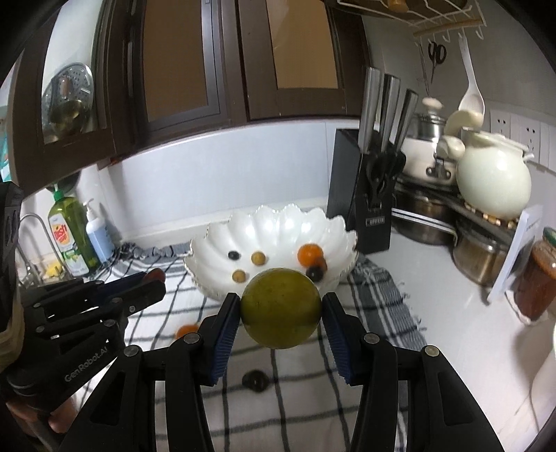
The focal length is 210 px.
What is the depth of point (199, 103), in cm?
49.3
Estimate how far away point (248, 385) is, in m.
0.188
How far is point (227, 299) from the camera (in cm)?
11.0
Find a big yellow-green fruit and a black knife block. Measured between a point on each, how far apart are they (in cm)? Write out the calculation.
Big yellow-green fruit: pixel (280, 300), depth ~ 10.5 cm
Black knife block: pixel (350, 187), depth ~ 34.8 cm
Gap in the image plane ~ 16.9 cm
Depth gap = 34.8 - 10.5 = 24.3 cm
Total distance = sqrt(gap in the image plane**2 + depth gap**2) = sqrt(16.9**2 + 24.3**2) = 29.6 cm
